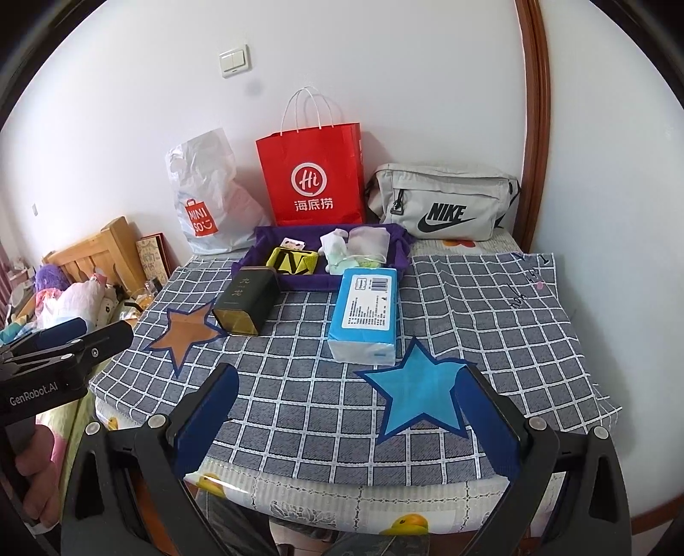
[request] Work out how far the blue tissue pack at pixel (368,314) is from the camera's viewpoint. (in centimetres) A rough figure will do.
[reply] 36
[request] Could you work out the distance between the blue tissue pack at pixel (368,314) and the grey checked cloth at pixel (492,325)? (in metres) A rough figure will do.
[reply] 0.21
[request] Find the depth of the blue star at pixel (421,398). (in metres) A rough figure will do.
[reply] 0.31
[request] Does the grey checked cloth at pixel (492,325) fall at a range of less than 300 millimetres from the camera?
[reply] no
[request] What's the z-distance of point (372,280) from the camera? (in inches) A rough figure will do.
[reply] 16
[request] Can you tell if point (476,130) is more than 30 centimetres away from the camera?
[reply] yes
